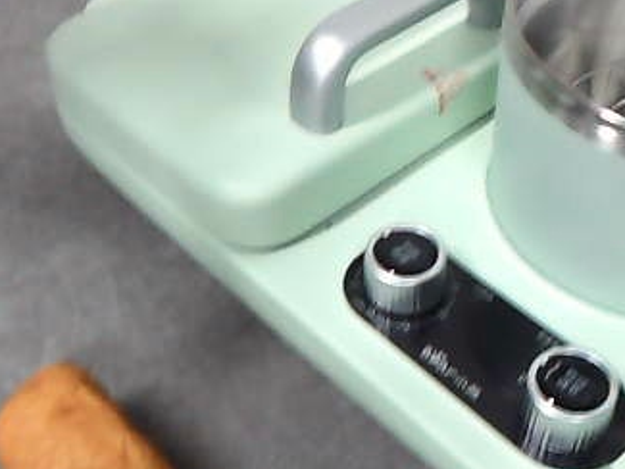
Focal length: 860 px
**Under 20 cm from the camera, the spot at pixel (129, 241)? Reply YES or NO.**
NO.

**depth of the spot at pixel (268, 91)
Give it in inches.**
15.6

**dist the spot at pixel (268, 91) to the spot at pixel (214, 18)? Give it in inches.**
2.6

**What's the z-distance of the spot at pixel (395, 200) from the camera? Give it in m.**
0.395

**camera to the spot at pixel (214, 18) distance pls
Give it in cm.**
44.0

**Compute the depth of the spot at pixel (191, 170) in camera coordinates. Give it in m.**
0.371

